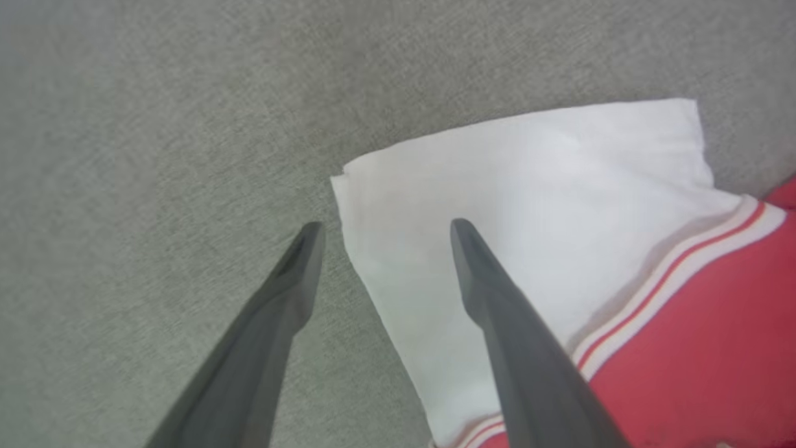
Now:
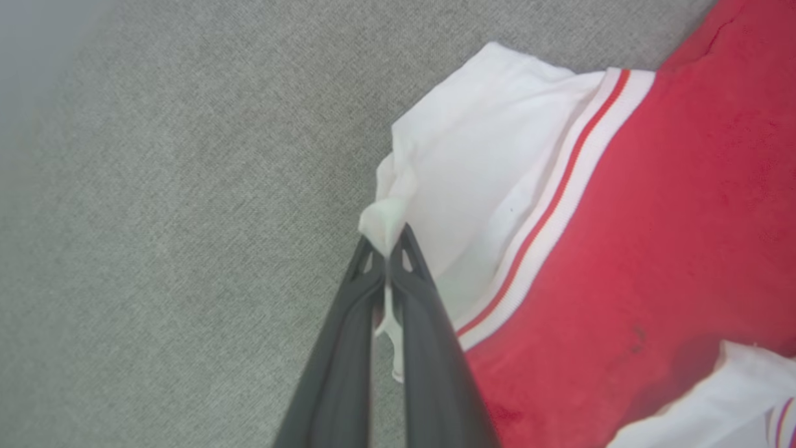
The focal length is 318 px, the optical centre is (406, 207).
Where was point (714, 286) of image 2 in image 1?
[716, 400]
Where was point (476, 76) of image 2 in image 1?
[565, 159]
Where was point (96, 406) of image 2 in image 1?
[77, 411]
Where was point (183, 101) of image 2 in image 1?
[215, 102]
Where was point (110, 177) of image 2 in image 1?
[111, 172]
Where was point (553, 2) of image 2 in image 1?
[669, 93]
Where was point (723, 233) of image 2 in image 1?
[741, 357]
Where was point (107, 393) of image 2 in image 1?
[90, 401]
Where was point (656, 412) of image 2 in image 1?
out of view
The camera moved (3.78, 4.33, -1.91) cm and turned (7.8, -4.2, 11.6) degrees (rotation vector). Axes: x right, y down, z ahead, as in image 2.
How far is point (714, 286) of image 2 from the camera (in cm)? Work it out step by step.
Match in image 1: (716, 400)
Lens distortion: too large to triangulate
Depth by eye ≈ 14.2 cm
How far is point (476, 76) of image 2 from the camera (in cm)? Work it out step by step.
Match in image 1: (565, 159)
Lens distortion: small
Without the rotation = (565, 159) rotated by (-7.8, 4.2, -11.6) degrees = (583, 167)
Parallax in x = 583 - 476 = 107 px
Pixels from centre = 583 - 406 = 177 px
Depth = (focal length · move right - pixels from centre · move ahead) / parallax = (318 · 3.78 - 177 · (-1.91)) / 107 = (1202.04 - (-338.07)) / 107 = 1540.11 / 107 = 14.4 cm
